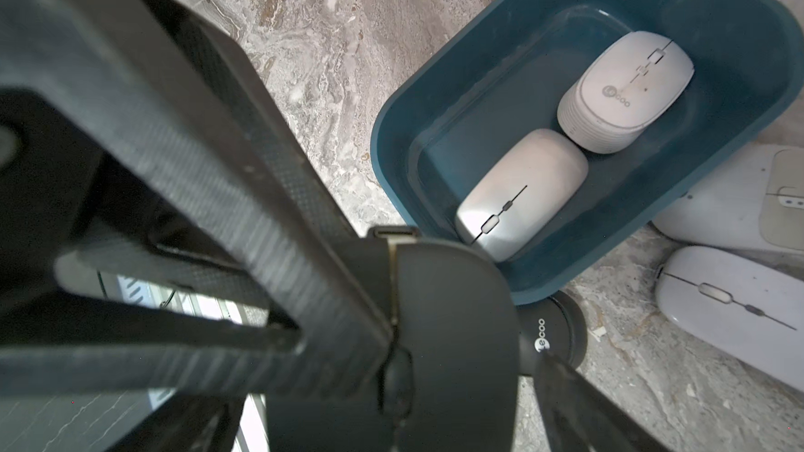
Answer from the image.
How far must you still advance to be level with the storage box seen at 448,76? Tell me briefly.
199 millimetres or so.
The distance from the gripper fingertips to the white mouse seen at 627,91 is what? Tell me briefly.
Roughly 239 millimetres.
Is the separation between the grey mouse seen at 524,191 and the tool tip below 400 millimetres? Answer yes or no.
Yes
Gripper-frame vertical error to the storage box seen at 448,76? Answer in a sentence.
Move the gripper 54 millimetres up.
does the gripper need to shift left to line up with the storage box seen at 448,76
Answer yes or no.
No
